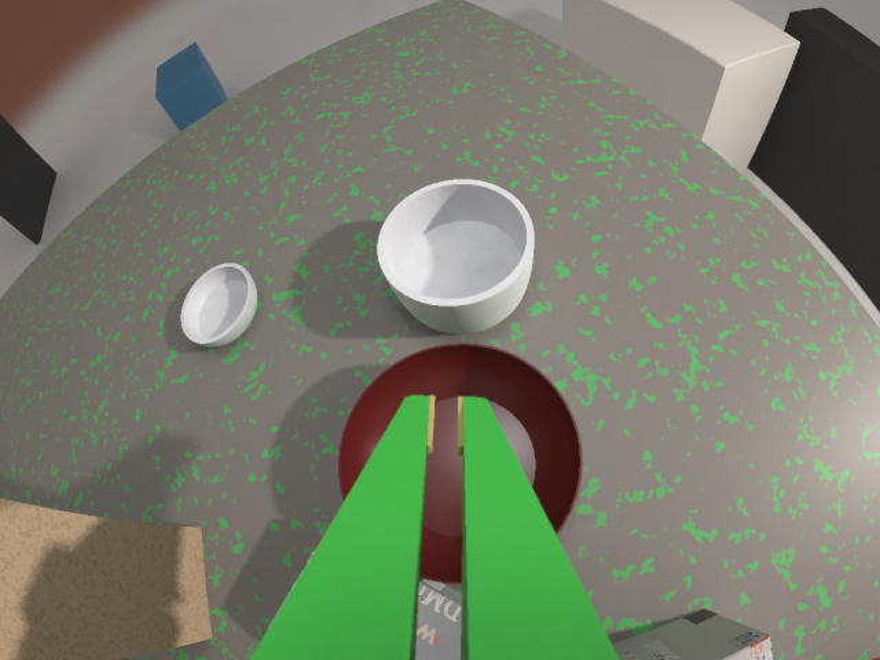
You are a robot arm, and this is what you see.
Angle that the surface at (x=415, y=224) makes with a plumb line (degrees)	4
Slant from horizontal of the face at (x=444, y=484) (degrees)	0
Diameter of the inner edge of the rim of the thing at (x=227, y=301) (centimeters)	5.6
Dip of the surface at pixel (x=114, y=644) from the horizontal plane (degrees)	90
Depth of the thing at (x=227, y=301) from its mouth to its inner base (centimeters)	1.3
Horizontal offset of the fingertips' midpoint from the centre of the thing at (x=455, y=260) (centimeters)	10.5
